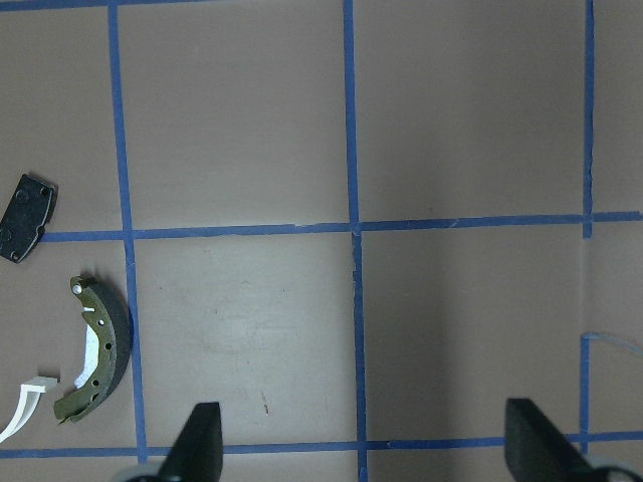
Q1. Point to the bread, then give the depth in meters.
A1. I'd need a view that shows the bread, and this one doesn't.

Q2. Distance of the brake shoe from the lens?
A2. Approximately 0.489 m.

Q3. For this image, determine the depth of the point at <584, 260>.
A3. I'd say 0.488 m.

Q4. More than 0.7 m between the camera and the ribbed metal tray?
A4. I don't see a ribbed metal tray.

